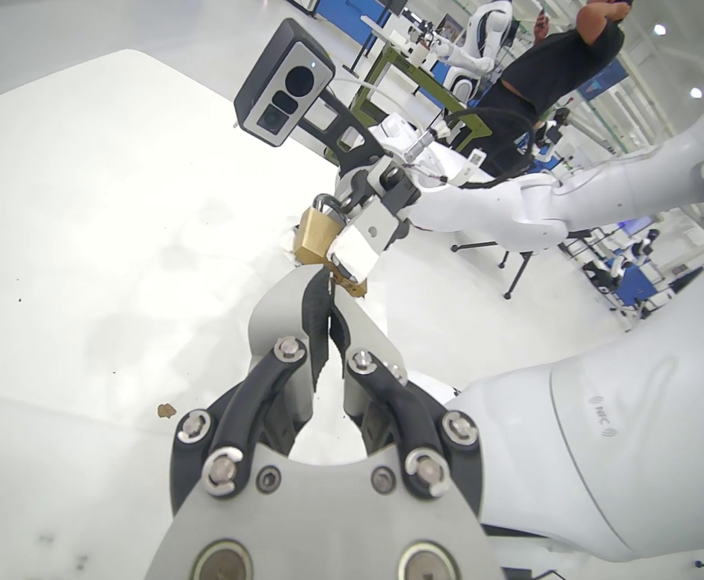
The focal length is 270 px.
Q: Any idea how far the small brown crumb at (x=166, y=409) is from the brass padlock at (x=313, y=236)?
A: about 20.5 cm
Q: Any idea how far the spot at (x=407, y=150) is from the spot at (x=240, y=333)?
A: about 24.6 cm
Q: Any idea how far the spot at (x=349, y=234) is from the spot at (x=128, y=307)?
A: about 23.8 cm
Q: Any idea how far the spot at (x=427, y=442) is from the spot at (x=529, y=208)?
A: about 49.0 cm
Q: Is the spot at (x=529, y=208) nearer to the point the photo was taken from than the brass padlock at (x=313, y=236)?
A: no
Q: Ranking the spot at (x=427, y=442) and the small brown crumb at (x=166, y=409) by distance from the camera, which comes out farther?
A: the small brown crumb at (x=166, y=409)
